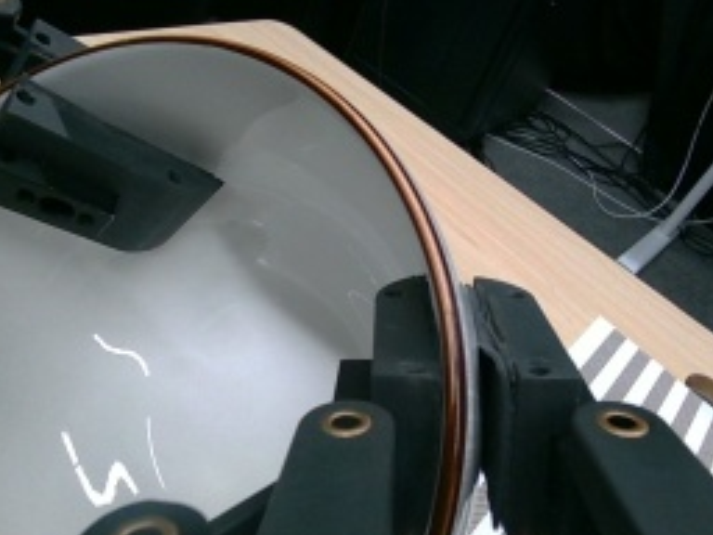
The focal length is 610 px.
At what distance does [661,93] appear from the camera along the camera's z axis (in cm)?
196.6

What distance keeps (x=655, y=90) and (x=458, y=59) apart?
785 millimetres

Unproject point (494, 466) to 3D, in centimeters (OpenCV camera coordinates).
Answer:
(1.7, 2.5, 7.3)

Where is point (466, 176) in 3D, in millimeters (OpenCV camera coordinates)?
(100, -81, 542)

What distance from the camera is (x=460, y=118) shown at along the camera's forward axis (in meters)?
1.81

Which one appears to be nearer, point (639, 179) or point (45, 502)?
point (45, 502)

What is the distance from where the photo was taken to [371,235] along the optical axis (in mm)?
109

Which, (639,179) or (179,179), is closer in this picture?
(179,179)

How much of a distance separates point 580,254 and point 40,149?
0.47 metres

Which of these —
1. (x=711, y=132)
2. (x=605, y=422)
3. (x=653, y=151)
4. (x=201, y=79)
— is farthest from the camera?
(x=653, y=151)

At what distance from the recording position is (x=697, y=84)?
1873 millimetres

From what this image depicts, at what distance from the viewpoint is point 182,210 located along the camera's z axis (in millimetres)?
116

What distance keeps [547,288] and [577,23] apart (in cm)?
186.5

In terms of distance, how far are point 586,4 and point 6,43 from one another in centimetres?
215.4

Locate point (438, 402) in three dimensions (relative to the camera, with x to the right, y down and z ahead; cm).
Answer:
(1.0, 1.6, 7.1)

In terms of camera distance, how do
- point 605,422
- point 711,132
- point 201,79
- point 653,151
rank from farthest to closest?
point 653,151 > point 711,132 > point 201,79 > point 605,422

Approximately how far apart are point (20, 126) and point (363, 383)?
0.07 m

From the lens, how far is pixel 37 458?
0.460ft

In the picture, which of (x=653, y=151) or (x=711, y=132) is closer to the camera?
(x=711, y=132)

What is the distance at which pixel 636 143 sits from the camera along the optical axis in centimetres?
220.8

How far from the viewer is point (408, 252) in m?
0.10

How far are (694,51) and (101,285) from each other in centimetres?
215.8

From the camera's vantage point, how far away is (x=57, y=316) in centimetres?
13.8
